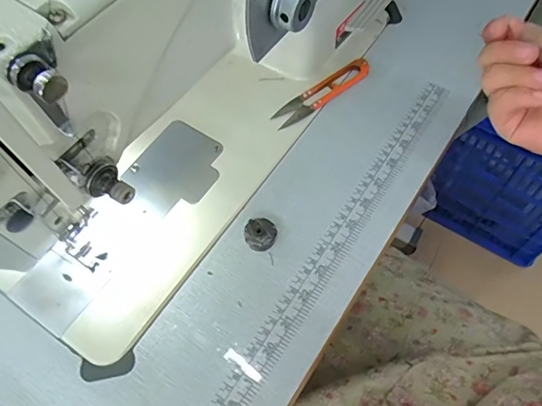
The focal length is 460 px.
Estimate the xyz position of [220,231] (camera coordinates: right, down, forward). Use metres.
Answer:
(-0.044, 0.025, 0.414)

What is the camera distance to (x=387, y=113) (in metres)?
0.47

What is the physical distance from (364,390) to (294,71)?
35.0cm

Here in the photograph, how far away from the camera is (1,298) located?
398mm

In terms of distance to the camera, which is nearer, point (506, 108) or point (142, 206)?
point (506, 108)

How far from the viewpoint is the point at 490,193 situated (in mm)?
1052

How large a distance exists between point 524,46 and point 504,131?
0.06m

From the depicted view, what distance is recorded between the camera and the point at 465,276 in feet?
3.84

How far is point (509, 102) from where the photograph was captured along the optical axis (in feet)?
1.05

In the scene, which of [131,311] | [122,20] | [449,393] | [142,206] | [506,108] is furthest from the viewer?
[449,393]

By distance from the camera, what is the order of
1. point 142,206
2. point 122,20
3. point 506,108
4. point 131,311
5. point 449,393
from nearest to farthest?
point 122,20 < point 506,108 < point 131,311 < point 142,206 < point 449,393

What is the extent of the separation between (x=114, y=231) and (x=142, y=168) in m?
0.07

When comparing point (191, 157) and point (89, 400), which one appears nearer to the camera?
point (89, 400)

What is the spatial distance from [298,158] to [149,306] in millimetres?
188

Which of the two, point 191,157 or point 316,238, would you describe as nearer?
point 316,238

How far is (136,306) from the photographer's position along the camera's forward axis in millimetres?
384

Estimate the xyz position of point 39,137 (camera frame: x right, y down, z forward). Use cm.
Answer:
(-12.1, -3.4, 24.7)

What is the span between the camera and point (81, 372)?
1.196 feet

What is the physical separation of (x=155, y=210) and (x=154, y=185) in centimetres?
2.7

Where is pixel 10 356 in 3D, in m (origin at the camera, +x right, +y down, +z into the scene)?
(-0.207, 0.123, 0.377)

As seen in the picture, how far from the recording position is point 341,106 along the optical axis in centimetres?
46.7

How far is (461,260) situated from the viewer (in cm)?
115.2

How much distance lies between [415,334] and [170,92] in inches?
15.46
